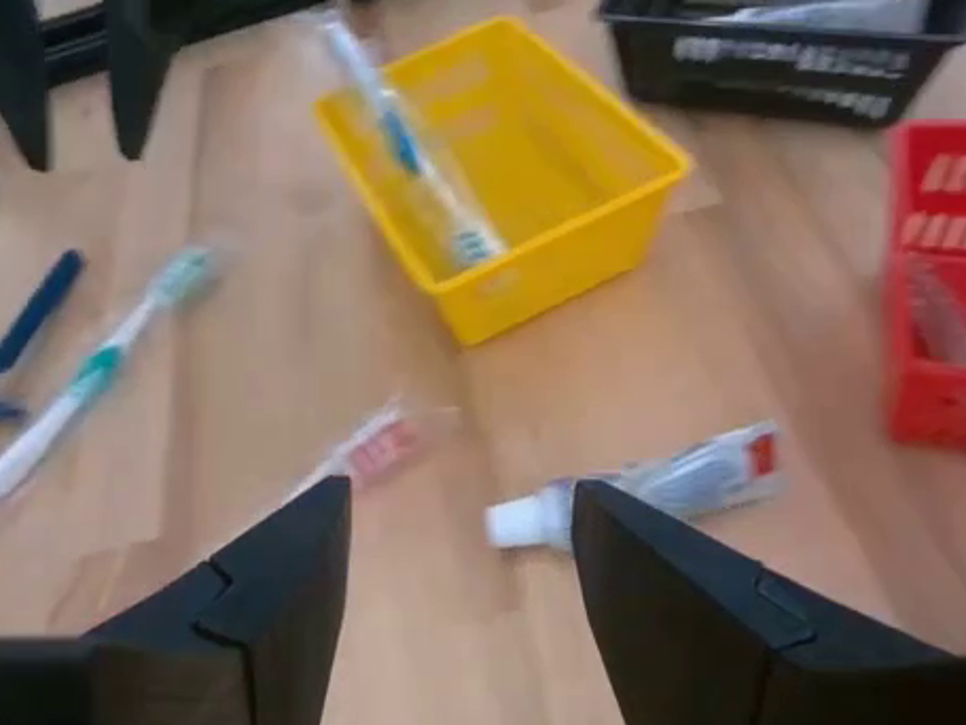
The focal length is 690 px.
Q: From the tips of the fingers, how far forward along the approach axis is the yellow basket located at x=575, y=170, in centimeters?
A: That'd be 25 cm.
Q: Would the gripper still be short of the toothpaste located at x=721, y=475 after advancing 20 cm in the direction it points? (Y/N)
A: N
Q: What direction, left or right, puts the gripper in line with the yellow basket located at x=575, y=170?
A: Pretty sure it's right.
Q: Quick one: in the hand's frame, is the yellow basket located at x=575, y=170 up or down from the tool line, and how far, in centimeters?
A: The gripper should go 4 cm up.
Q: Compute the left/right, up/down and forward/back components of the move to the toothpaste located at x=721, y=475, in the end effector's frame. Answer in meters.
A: Move 0.09 m to the right, 0.05 m down and 0.10 m forward.
